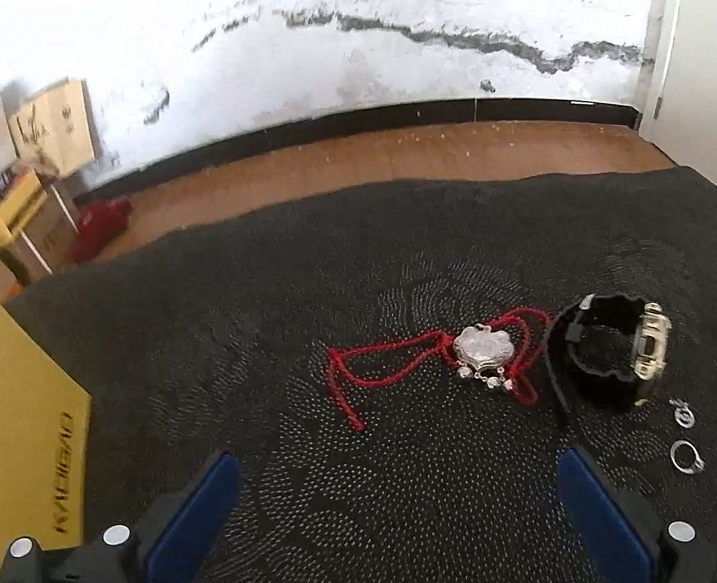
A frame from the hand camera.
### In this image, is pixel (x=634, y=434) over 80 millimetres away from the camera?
yes

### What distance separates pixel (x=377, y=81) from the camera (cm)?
128.0 centimetres

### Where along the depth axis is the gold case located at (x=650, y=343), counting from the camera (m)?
0.147 metres

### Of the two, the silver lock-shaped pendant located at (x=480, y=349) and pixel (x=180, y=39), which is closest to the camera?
the silver lock-shaped pendant located at (x=480, y=349)

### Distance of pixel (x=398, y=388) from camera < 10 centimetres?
no

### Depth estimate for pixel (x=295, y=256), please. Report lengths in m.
0.283 metres

